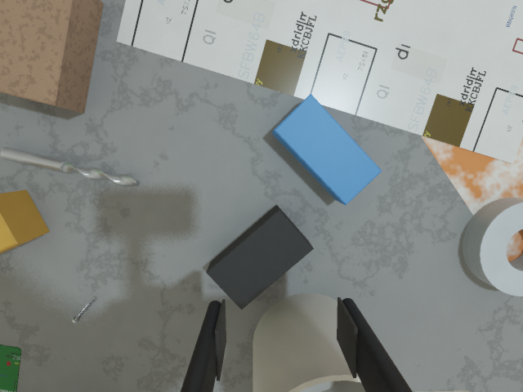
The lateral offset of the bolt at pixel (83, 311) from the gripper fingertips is 5.6 inches to the left.
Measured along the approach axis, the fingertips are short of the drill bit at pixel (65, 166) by 3.1 inches.
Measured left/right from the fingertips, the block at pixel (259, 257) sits 0.4 inches to the left.
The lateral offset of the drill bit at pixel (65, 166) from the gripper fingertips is 5.7 inches to the left.
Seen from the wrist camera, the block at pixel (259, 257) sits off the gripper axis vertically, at 0.3 inches up.
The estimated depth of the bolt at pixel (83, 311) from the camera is 9.2 inches.
